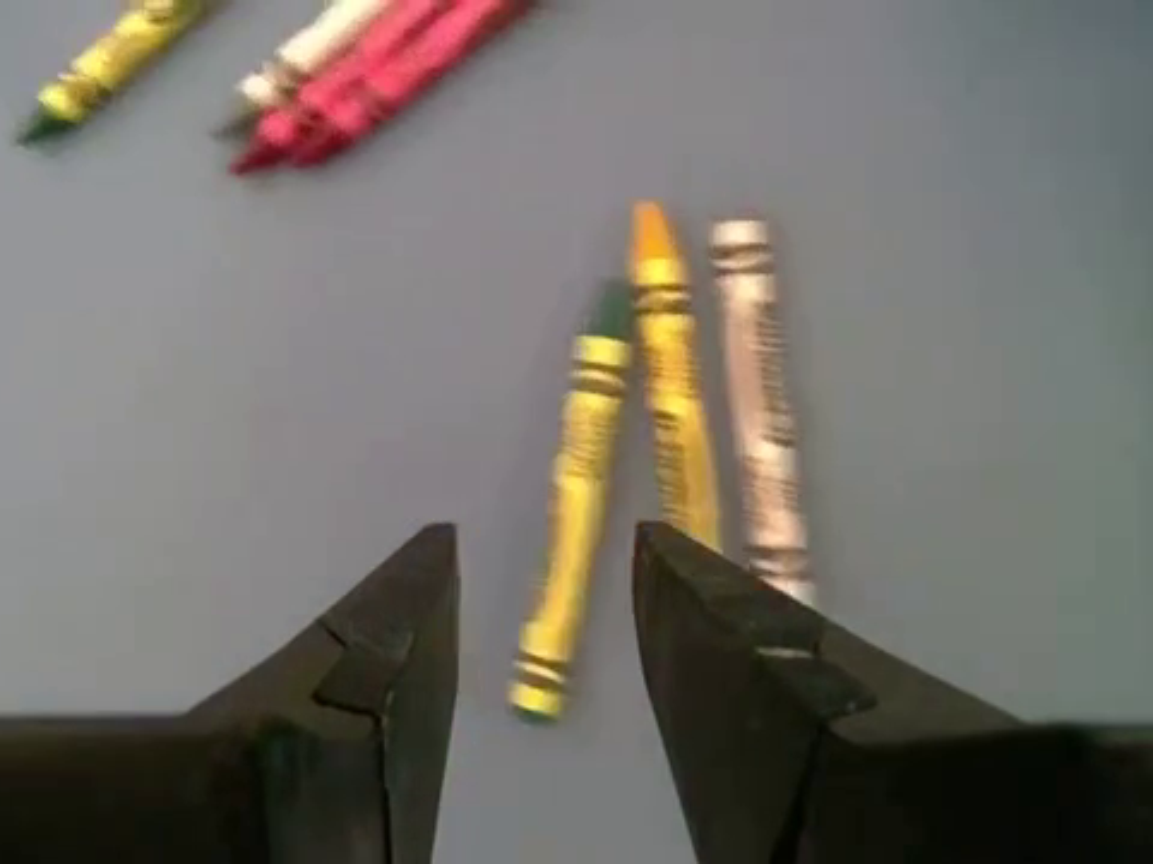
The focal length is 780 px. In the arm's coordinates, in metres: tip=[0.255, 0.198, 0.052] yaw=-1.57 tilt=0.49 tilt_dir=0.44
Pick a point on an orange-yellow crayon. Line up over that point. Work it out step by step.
Orange-yellow crayon: at (676, 394)
Going straight down, the gripper lands at: (584, 542)
Gap right in the picture ≈ 0.019 m
Gap up in the picture ≈ 0.030 m
Picture right, in the arm's axes = (cos(yaw), sin(yaw)) = (cos(-1.57), sin(-1.57)) = (0.001, -1.000)
Picture up, in the arm's axes = (-sin(yaw), cos(yaw)) = (1.000, 0.001)
Move = gap right * picture right + gap up * picture up = 0.019 * (0.001, -1.000) + 0.030 * (1.000, 0.001) = (0.030, -0.019) m
New position = tip + move = (0.255, 0.198) + (0.030, -0.019) = (0.285, 0.179) m
Distance to move = sqrt(0.030^2 + (-0.019)^2) = 0.036 m
Lined up to begin with (within 0.02 m)? 0.036 >= 0.02, so no
